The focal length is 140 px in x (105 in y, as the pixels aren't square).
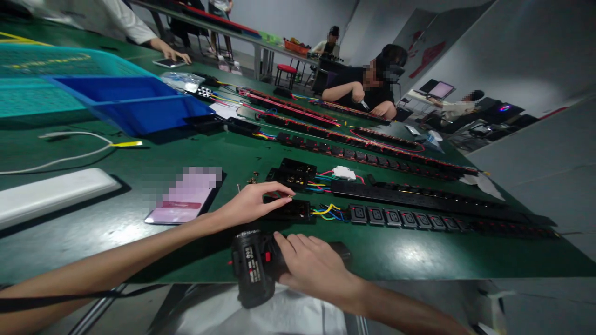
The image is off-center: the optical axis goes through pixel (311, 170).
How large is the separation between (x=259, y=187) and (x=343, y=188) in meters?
0.249

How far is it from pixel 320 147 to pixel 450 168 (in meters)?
0.761

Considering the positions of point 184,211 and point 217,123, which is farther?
point 217,123

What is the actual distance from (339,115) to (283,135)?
2.090ft

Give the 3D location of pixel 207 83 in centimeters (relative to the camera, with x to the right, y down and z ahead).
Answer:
(-50.7, -56.3, 70.8)

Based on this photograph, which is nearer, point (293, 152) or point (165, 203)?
point (165, 203)

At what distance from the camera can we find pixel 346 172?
0.490 meters

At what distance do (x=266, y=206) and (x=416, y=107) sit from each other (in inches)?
240.76

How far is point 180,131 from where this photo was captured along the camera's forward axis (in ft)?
1.442

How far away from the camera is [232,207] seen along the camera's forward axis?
229 mm

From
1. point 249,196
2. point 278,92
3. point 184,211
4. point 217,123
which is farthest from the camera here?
point 278,92

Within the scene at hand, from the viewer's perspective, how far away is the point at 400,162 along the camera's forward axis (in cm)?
64.6

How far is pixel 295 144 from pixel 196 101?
35.1cm

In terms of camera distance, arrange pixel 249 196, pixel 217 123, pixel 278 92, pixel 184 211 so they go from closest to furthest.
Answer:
pixel 249 196
pixel 184 211
pixel 217 123
pixel 278 92

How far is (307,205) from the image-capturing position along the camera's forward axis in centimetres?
34.1

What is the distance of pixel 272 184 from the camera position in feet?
0.868

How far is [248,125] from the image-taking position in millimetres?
523

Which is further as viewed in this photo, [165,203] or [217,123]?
[217,123]

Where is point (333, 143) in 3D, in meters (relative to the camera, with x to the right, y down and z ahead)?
(0.102, -0.162, 0.662)

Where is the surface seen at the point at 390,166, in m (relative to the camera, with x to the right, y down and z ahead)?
(0.340, -0.021, 0.621)

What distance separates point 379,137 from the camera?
0.858m

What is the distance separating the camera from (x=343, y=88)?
0.894 meters

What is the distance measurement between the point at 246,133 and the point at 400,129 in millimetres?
1070
